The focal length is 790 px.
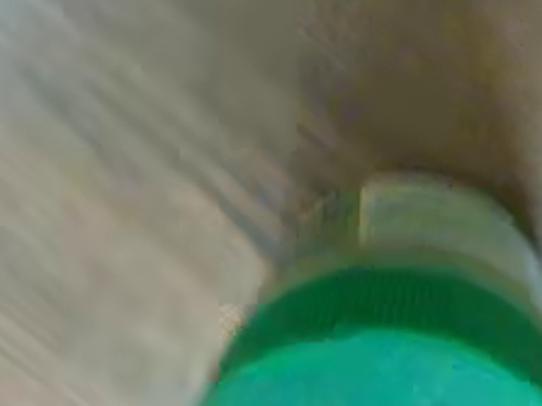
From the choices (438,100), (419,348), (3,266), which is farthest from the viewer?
(3,266)

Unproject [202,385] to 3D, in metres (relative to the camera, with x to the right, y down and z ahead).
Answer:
(-0.017, 0.048, 0.211)

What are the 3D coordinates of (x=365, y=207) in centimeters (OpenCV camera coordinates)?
(2.0, 0.1, 16.5)

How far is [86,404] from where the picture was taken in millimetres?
220

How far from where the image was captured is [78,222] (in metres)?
0.20

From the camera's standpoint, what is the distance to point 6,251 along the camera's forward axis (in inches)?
8.32

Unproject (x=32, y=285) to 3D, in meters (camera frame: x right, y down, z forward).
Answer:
(-0.061, 0.021, 0.213)

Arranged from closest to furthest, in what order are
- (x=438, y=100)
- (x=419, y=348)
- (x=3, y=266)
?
(x=419, y=348) < (x=438, y=100) < (x=3, y=266)

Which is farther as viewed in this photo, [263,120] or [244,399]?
[263,120]

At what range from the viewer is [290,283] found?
131 mm

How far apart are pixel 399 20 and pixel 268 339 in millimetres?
89

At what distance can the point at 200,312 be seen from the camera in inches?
8.06

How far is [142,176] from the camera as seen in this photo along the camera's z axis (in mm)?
197

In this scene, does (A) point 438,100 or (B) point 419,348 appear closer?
(B) point 419,348

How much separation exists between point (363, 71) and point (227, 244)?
0.05 metres

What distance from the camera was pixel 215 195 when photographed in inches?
7.66

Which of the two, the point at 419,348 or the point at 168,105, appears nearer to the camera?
the point at 419,348

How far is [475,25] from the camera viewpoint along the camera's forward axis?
170 mm

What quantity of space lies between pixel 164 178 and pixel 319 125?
4.1 cm

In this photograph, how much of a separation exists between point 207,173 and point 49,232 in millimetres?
45

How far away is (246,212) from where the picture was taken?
0.637 feet

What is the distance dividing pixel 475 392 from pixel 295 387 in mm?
25

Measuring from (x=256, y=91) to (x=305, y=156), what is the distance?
1.9 centimetres
